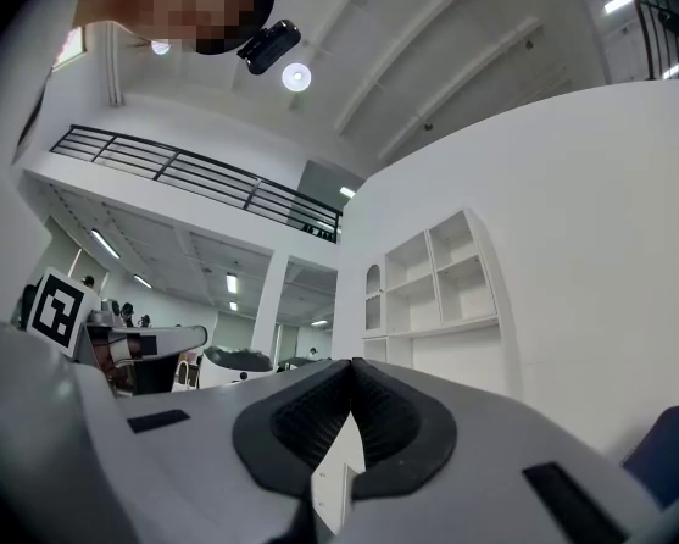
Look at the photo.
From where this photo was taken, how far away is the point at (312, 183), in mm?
About 4281 mm.
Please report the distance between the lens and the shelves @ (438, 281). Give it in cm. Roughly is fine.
About 92 cm.
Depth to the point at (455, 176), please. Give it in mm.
About 1220 mm.
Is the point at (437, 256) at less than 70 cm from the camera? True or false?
False.
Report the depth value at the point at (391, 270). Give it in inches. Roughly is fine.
About 54 in.
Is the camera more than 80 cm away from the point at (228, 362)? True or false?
True.
